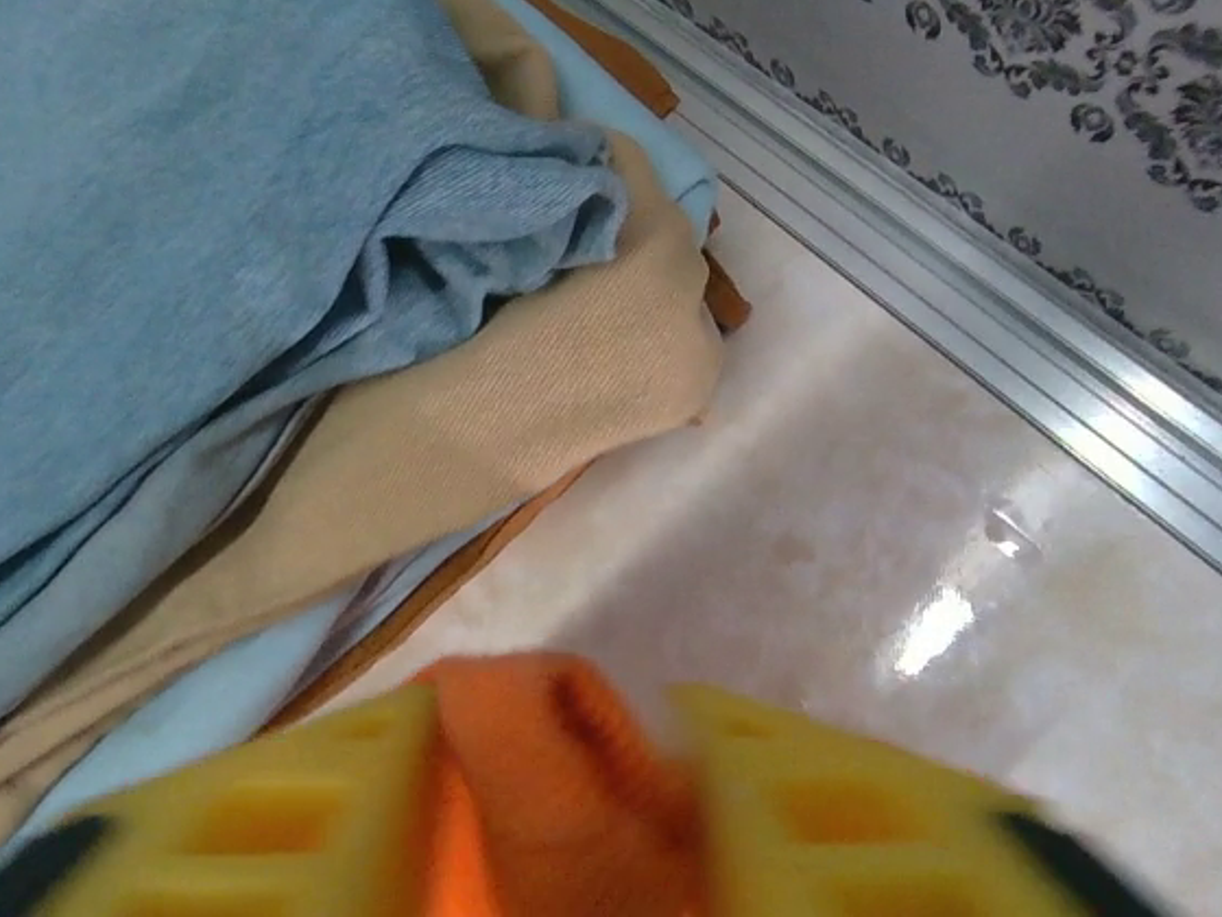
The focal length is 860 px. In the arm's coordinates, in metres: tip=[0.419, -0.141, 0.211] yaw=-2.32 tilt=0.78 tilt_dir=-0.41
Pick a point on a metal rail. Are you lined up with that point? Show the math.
Metal rail: at (876, 241)
Going straight down, the gripper lands at: (743, 672)
Gap right in the image ≈ 0.058 m
Gap up in the image ≈ 0.155 m
Image right, in the arm's axes = (cos(yaw), sin(yaw)) = (cos(-2.32), sin(-2.32)) = (-0.681, -0.732)
Image up, in the arm's axes = (-sin(yaw), cos(yaw)) = (0.732, -0.681)
Move = gap right · image right + gap up · image up = 0.058 · (-0.681, -0.732) + 0.155 · (0.732, -0.681) = (0.074, -0.148) m
Target = tip + move = (0.419, -0.141) + (0.074, -0.148) = (0.493, -0.289) m
Distance to move = √(0.074² + (-0.148)²) = 0.165 m
Lined up (within 0.02 m)? 0.165 ≥ 0.02, so no
